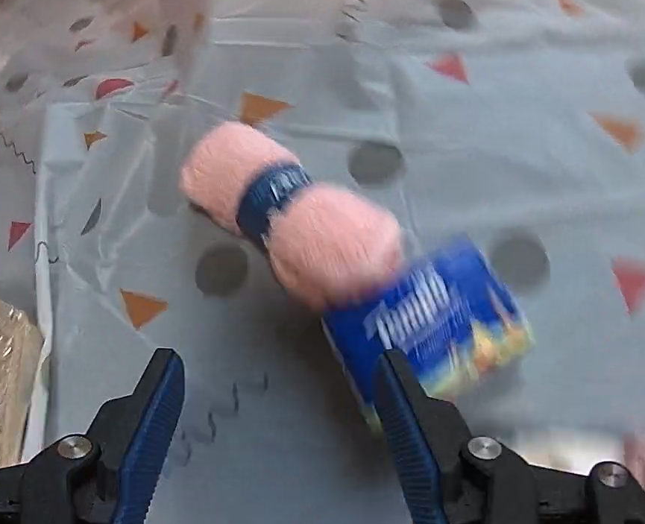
How far back from the surface at x=113, y=504 is the surface at x=443, y=216 along the optical axis in metres? ~0.162 metres
Relative to the camera, is the surface at x=41, y=366 farther off than the surface at x=397, y=396? yes
For this image, determine the depth of the surface at x=146, y=26. Report lengths in metres. ~0.400 metres
The surface at x=382, y=270 is how far from the surface at x=113, y=504 in metres? ~0.144 metres
